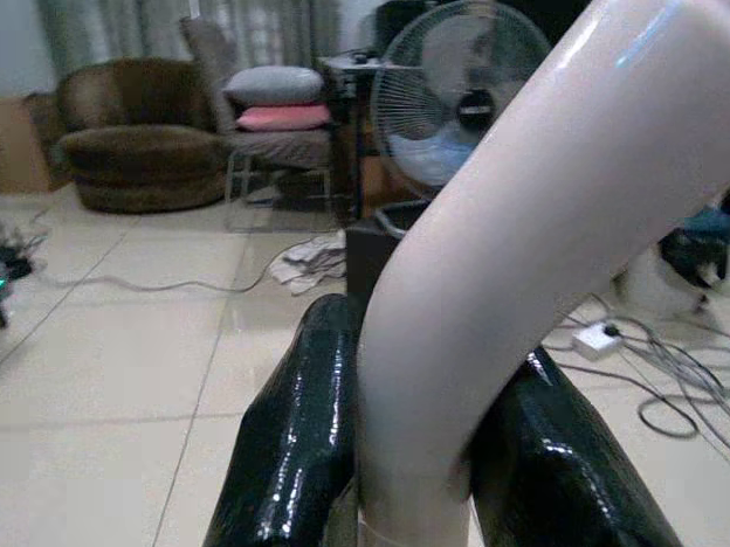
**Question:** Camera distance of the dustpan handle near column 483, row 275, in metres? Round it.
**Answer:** I'd estimate 0.06 metres.

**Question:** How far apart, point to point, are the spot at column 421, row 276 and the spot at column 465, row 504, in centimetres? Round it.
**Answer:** It's about 4 centimetres.

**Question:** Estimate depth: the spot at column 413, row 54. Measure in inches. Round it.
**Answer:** About 39 inches.

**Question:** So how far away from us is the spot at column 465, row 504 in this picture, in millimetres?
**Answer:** It's about 80 millimetres away.

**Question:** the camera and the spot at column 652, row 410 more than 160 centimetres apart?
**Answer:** No

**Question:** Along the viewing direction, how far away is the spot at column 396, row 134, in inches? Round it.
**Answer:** Estimated at 41 inches.

